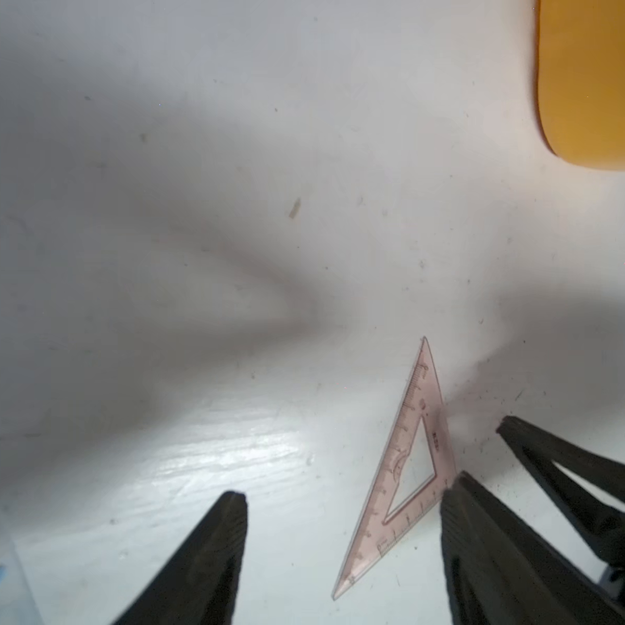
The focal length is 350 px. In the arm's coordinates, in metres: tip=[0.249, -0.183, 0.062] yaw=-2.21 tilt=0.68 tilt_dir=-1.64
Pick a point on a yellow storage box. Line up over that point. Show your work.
Yellow storage box: at (608, 80)
Where the gripper would land: (272, 429)
Offset right in the image ≈ 0.151 m
Offset up in the image ≈ 0.139 m
Image right, in the arm's axes = (cos(yaw), sin(yaw)) = (cos(-2.21), sin(-2.21)) = (-0.597, -0.803)
Image up, in the arm's axes = (-sin(yaw), cos(yaw)) = (0.803, -0.597)
Move = offset right × image right + offset up × image up = 0.151 × (-0.597, -0.803) + 0.139 × (0.803, -0.597) = (0.021, -0.204) m
Target = tip + move = (0.249, -0.183) + (0.021, -0.204) = (0.270, -0.387) m
Distance to move = √(0.021² + (-0.204)²) = 0.205 m
Lined up before the move (within 0.02 m)? 0.205 ≥ 0.02, so no
